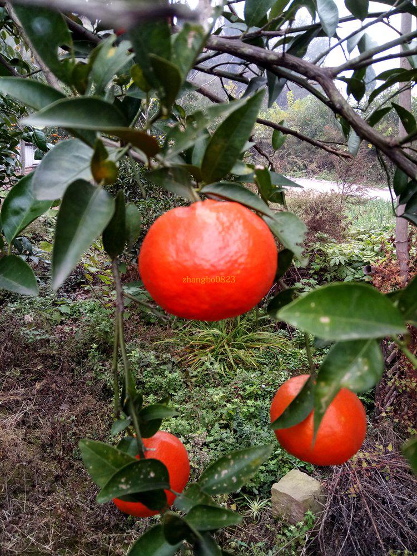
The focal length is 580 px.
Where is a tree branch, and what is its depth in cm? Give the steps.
Pixel: (281, 128)
Edge pixels: (197, 90), (350, 158)
Apparent span = √((350 − 197)² + (158 − 90)²) = 167 px
True span ≈ 19.8 cm
Depth = focal length × true span / apparent span = 580 × 19.8 / 167 = 68.8 cm
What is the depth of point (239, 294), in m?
0.47
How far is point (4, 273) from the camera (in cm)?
51.8
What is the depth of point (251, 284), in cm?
47.1
